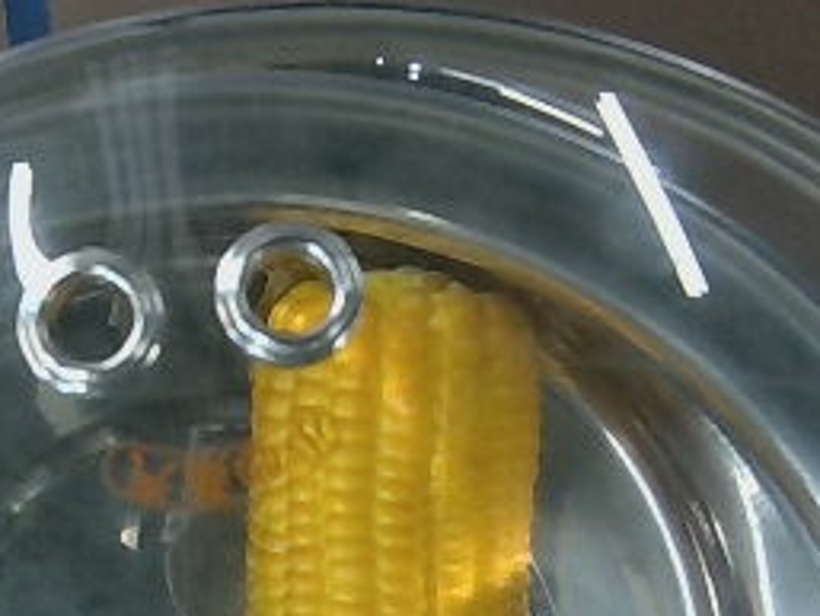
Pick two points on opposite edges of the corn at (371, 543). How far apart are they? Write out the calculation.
Physical size ≈ 5.0 cm
Edges: (251, 540), (528, 549)
Size in the image = sqrt((528 - 251)^2 + (549 - 540)^2) = 277 px
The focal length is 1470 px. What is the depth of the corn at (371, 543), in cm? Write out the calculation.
Distance from the camera = focal length * physical size / size in the image = 1470 * 5.0 / 277 = 26.5 cm
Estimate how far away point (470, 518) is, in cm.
25.8
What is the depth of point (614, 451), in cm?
25.7
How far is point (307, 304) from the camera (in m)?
0.238
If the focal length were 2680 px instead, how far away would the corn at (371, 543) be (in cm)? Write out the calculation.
Distance from the camera = focal length * physical size / size in the image = 2680 * 5.0 / 277 = 48.4 cm
